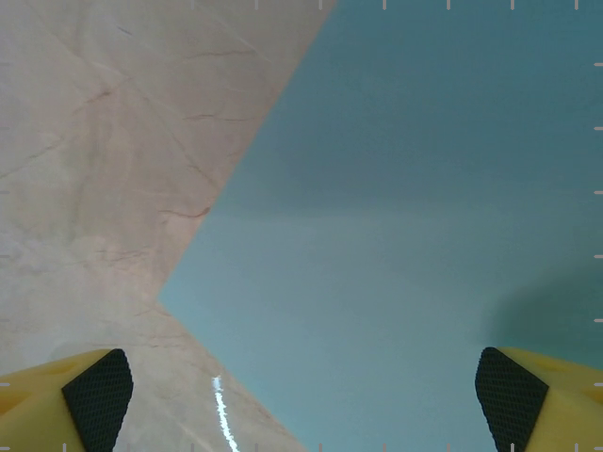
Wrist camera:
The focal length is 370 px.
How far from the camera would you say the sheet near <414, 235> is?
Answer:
3.9in
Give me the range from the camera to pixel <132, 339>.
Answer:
7.3in
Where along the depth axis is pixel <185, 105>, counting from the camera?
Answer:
4.6in
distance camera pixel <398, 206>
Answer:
3.8in
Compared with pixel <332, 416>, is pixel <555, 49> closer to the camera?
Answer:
Yes
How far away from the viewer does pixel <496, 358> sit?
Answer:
3.3in
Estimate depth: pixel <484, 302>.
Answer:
3.8in
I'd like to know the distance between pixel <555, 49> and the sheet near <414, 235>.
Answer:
1.9in
